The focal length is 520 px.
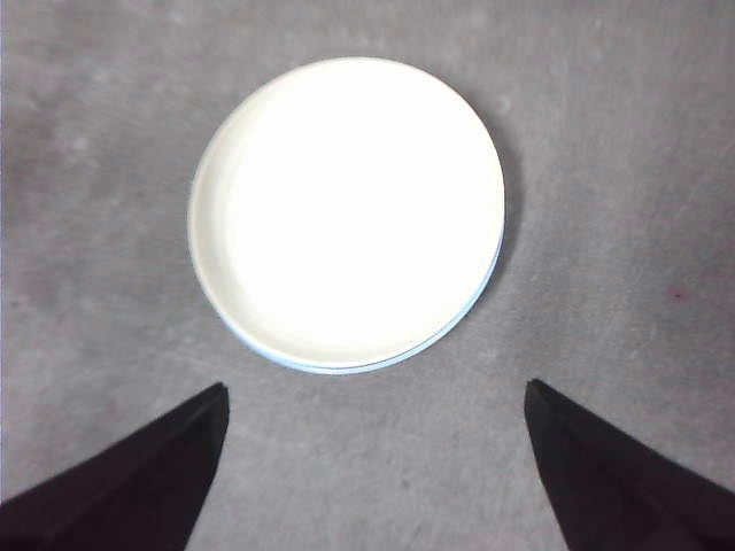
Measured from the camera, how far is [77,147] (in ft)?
1.36

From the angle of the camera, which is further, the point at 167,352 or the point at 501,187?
the point at 167,352

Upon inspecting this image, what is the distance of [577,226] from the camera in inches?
12.89

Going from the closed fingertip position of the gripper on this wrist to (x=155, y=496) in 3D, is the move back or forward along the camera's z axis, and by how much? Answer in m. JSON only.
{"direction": "back", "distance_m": 0.034}

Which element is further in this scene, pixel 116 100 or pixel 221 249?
pixel 116 100

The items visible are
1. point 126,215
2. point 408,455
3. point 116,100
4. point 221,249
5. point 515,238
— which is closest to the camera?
point 408,455

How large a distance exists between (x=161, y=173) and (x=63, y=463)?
212mm

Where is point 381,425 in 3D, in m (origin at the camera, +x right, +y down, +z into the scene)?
(0.003, 0.092, 0.313)

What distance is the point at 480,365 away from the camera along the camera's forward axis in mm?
313

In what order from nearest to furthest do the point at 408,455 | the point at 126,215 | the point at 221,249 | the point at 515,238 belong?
the point at 408,455 < the point at 515,238 < the point at 221,249 < the point at 126,215

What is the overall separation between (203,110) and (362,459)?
28.7 centimetres

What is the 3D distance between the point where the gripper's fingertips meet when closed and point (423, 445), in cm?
19.8

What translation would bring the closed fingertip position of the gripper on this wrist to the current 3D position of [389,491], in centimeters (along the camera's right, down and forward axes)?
(0.7, 9.7, 17.8)

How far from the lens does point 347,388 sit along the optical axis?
1.063 ft

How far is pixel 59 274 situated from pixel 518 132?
34.6 centimetres

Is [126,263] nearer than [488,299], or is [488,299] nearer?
[488,299]

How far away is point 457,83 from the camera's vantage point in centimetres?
37.5

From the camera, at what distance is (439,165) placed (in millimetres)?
351

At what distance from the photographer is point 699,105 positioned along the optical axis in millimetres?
336

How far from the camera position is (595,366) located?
0.30 metres

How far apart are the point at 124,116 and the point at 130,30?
8.9 centimetres

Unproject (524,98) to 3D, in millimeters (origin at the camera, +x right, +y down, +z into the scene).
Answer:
(103, -122, 361)

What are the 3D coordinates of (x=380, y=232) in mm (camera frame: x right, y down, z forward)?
(3, -28, 348)

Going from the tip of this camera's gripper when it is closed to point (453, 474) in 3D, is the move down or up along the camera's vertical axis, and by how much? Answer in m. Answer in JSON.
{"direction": "down", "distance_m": 0.086}

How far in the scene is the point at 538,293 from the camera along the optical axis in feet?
1.05

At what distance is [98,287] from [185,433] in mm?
323

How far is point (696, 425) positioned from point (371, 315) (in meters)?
0.19
